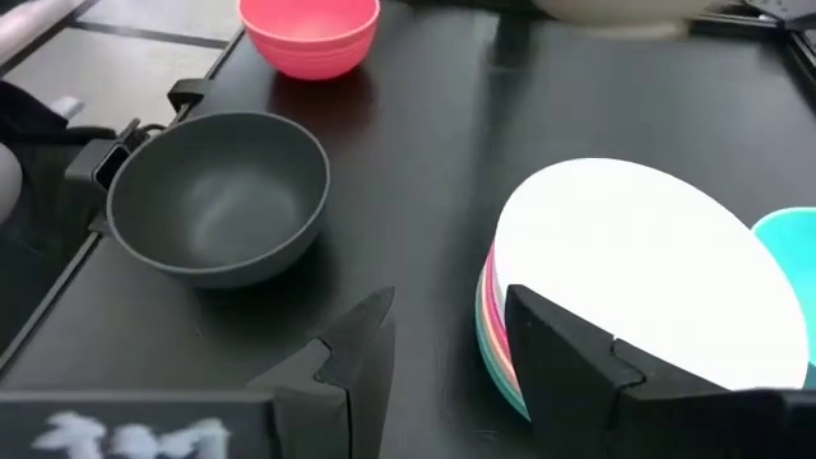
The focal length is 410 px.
**What's the sideways correction so the jaws line up with the light blue bowl at (786, 227)?**
27.0cm right.

**How much reach is still needed along the approach axis to get level with the light blue bowl at (786, 227)?**
Around 19.0cm.

